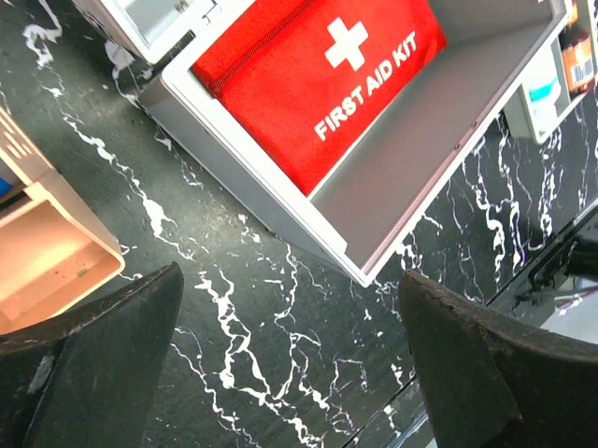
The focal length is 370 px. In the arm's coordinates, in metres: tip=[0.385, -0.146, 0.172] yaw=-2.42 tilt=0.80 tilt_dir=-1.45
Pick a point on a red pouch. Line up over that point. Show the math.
Red pouch: at (304, 70)
Spot straight below the gripper: (188, 209)
Gap right in the picture ≈ 0.079 m
Gap up in the picture ≈ 0.101 m
Picture right, in the arm's axes = (cos(yaw), sin(yaw)) = (cos(-2.42), sin(-2.42)) = (-0.751, -0.661)
Picture up, in the arm's axes = (-sin(yaw), cos(yaw)) = (0.661, -0.751)
Move = gap right × picture right + gap up × picture up = 0.079 × (-0.751, -0.661) + 0.101 × (0.661, -0.751) = (0.007, -0.128) m
Goal = tip + move = (0.385, -0.146) + (0.007, -0.128) = (0.392, -0.274) m
Distance to move = √(0.007² + (-0.128)²) = 0.128 m
Lined up to begin with (within 0.02 m)? 0.128 ≥ 0.02, so no
